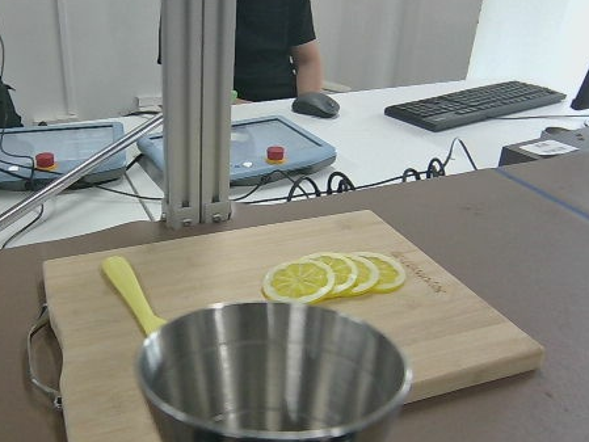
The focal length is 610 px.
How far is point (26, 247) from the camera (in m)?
0.581
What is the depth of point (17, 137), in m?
1.073
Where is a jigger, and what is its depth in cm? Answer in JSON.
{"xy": [274, 400], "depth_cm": 14.5}
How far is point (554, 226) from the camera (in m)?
0.638
